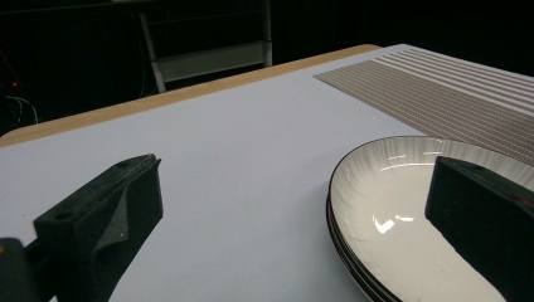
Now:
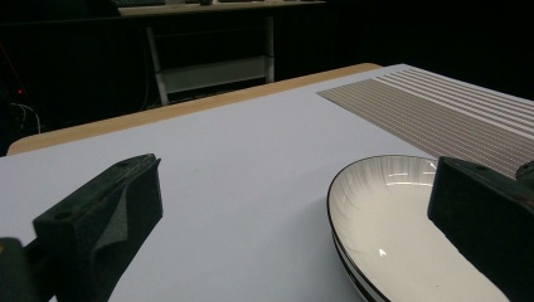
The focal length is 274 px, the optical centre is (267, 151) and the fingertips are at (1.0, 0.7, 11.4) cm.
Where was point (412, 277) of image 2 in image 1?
[416, 263]
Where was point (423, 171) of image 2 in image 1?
[429, 151]
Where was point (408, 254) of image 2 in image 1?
[413, 240]
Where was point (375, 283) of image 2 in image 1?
[378, 272]
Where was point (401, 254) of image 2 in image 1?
[405, 240]
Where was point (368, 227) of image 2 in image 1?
[371, 213]
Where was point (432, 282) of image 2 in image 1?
[438, 266]
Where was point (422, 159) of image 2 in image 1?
[427, 138]
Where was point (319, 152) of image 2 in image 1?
[318, 138]
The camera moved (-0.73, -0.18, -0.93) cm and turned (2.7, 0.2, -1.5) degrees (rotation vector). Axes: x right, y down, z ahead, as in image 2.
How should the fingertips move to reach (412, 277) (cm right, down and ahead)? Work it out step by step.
In image 1: (416, 263)
Lens distortion: small
With the camera's turn undone = (416, 263) rotated by (-2.7, -0.2, 1.5) degrees = (415, 282)
Parallax in y = 282 - 277 = 5 px, too small to triangulate
Depth: about 20.4 cm
Right of the camera: about 10.9 cm
Down from the camera: about 9.5 cm
Offset = (right, down, depth) - fingertips = (10.9, 9.5, 20.4) - (1.0, 0.7, 11.4) = (9.9, 8.8, 9.0) cm
Would closing now pinch that exact spot? no
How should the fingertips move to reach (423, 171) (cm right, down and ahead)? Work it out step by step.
In image 1: (429, 151)
Lens distortion: small
With the camera's turn undone = (429, 151) rotated by (-2.7, -0.2, 1.5) degrees = (428, 168)
Parallax in x = 428 - 423 = 5 px, too small to triangulate
Depth: about 27.1 cm
Right of the camera: about 15.6 cm
Down from the camera: about 2.0 cm
Offset = (right, down, depth) - fingertips = (15.6, 2.0, 27.1) - (1.0, 0.7, 11.4) = (14.6, 1.3, 15.7) cm
Would closing now pinch that exact spot? no
